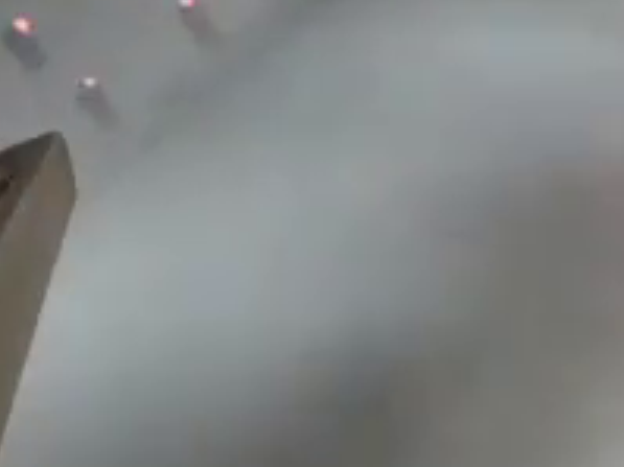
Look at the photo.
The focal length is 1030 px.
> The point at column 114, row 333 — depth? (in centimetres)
Around 20 centimetres.
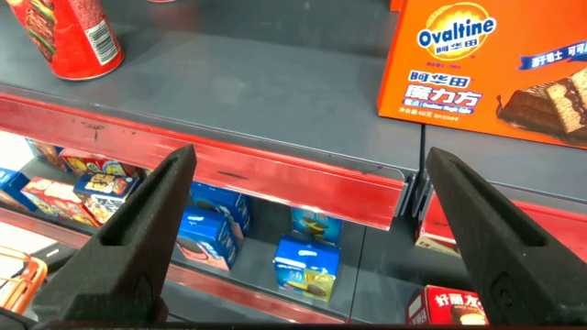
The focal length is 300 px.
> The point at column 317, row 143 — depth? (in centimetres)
Around 23 centimetres.
